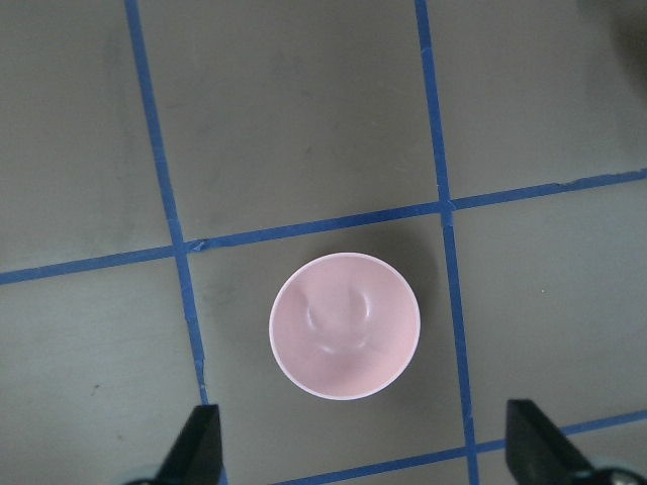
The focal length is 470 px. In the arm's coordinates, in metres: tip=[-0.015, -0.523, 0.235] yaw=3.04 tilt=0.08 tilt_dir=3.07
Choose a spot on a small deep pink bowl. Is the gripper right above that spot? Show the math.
Small deep pink bowl: pixel (345, 318)
Where the gripper would land: (320, 286)
Gap right in the image ≈ 0.020 m
Gap up in the image ≈ -0.029 m
Image right, in the arm's axes = (cos(yaw), sin(yaw)) = (cos(3.04), sin(3.04)) = (-0.995, 0.101)
Image up, in the arm's axes = (-sin(yaw), cos(yaw)) = (-0.101, -0.995)
Move = gap right × image right + gap up × image up = 0.020 × (-0.995, 0.101) + (-0.029) × (-0.101, -0.995) = (-0.017, 0.031) m
Goal = tip + move = (-0.015, -0.523) + (-0.017, 0.031) = (-0.032, -0.492) m
Distance to move = √((-0.017)² + 0.031²) = 0.035 m
Lined up (within 0.02 m)? 0.035 ≥ 0.02, so no
